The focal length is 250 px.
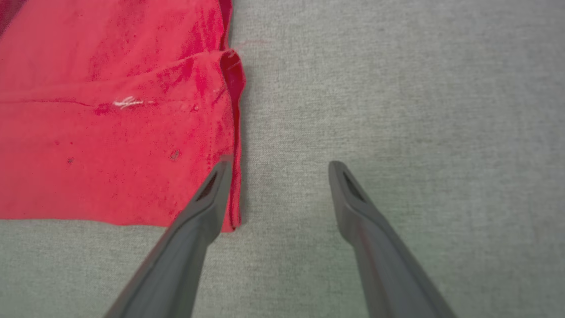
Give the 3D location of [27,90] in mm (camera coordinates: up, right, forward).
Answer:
(55, -204, 182)

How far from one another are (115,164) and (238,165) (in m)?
0.084

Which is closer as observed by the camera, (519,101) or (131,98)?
(519,101)

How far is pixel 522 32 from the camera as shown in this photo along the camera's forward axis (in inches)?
5.30

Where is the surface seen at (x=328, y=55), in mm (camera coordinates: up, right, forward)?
(63, 28, 148)

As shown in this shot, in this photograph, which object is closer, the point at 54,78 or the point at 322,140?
the point at 322,140

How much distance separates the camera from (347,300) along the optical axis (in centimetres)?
12.9

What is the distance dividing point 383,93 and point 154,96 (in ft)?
0.464

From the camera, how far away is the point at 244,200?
142 mm

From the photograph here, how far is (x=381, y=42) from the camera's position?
0.475 feet

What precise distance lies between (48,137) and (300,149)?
0.595 ft

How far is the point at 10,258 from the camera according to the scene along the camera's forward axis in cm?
16.6

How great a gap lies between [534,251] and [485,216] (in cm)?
2.8

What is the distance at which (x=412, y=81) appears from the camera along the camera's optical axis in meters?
0.138

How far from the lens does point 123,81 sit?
0.532 feet

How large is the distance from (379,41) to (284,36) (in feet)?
0.192

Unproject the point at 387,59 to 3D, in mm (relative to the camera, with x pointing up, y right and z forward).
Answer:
(58, 61, 143)

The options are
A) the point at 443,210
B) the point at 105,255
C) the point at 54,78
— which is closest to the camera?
the point at 443,210

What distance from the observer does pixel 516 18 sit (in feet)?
0.448

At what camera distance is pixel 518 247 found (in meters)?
0.119

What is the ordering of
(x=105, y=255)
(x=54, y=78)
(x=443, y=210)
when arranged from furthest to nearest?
(x=54, y=78) > (x=105, y=255) > (x=443, y=210)

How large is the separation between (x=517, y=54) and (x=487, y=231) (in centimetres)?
10.0

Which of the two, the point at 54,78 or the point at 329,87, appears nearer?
the point at 329,87
